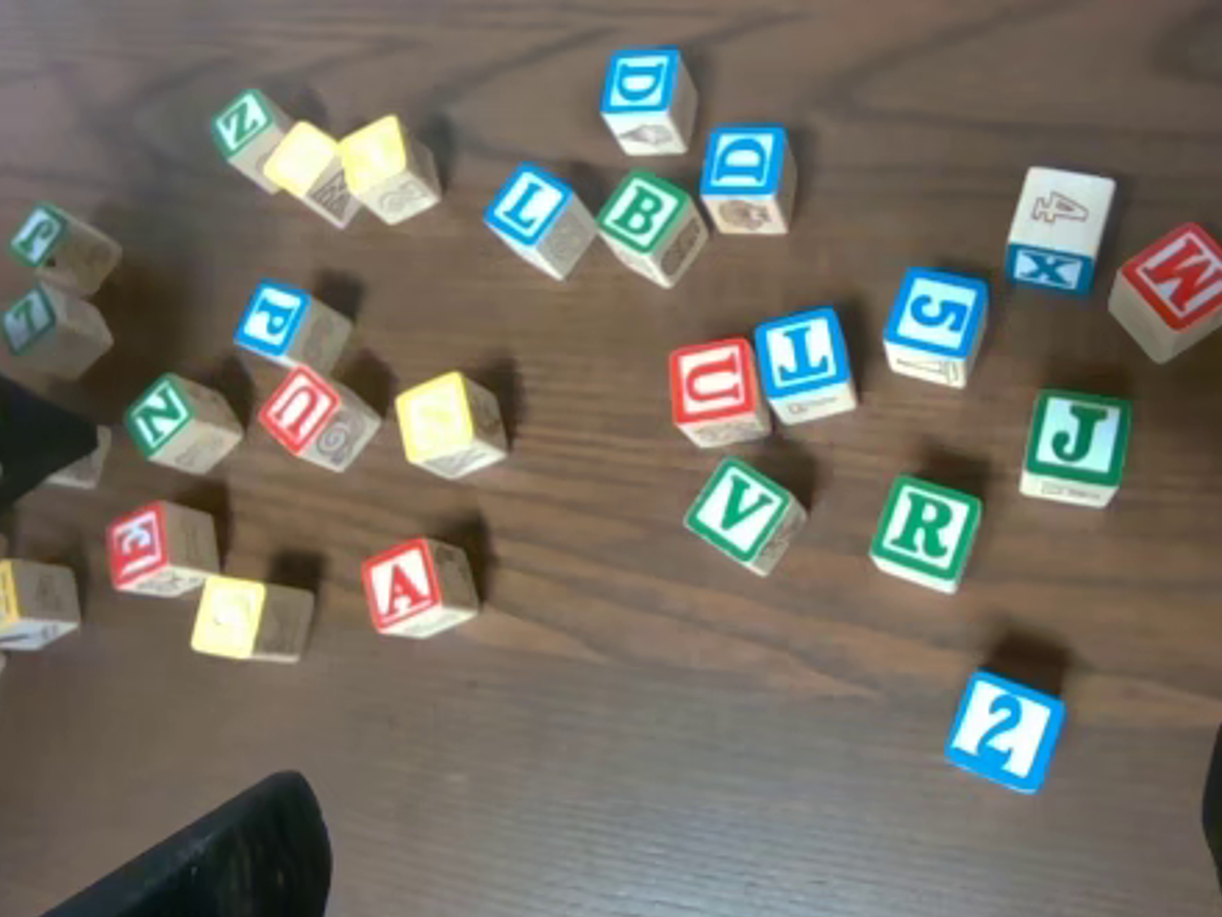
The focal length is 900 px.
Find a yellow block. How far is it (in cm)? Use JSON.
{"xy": [229, 612], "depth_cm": 36.2}
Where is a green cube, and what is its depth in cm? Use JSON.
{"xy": [1073, 459], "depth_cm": 29.2}
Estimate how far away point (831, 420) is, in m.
0.347
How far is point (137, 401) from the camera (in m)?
0.439
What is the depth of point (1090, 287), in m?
0.334
